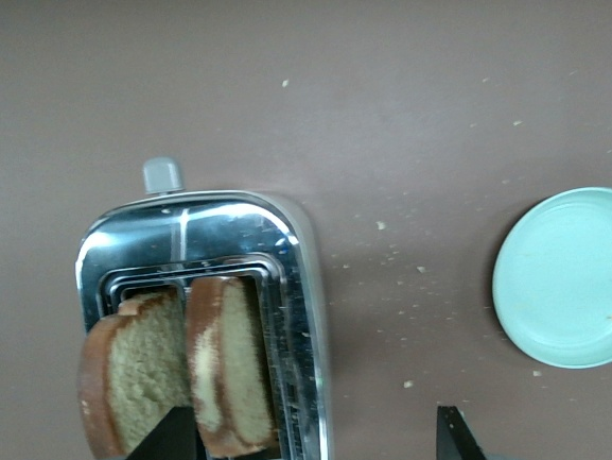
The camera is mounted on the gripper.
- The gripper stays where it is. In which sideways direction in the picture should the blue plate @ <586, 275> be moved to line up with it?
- left
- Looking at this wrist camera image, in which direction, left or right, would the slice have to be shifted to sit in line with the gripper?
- right
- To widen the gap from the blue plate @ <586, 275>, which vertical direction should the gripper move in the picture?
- down
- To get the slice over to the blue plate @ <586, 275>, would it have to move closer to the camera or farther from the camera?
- farther
